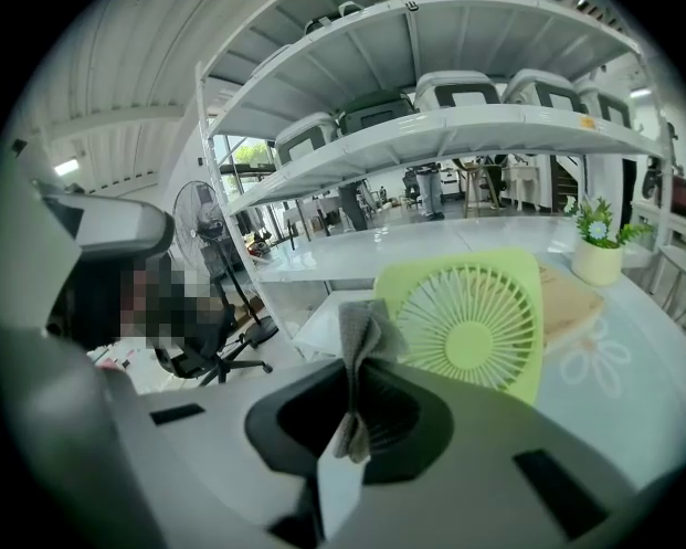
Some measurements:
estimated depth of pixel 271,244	423 centimetres
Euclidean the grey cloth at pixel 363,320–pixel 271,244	463 centimetres
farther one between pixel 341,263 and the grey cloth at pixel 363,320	pixel 341,263
